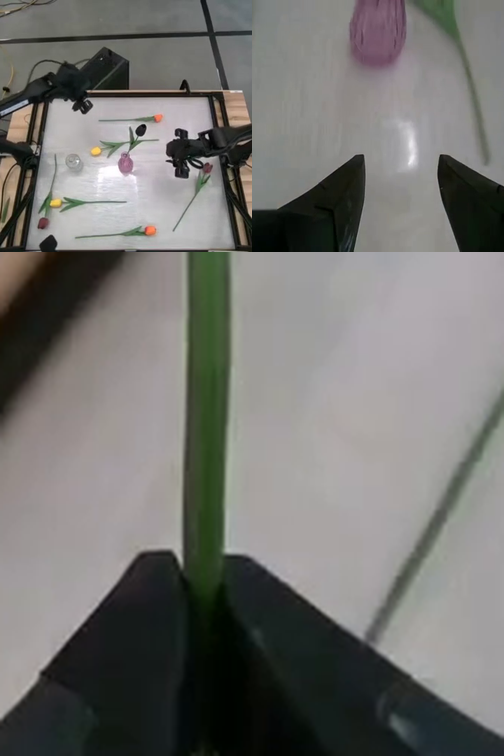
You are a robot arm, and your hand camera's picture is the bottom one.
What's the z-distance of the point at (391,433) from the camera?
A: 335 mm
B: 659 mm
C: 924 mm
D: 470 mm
A
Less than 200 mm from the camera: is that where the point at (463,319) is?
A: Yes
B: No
B
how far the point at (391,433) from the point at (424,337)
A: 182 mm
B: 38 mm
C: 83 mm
B
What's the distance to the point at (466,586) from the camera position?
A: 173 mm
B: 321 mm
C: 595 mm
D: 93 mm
B
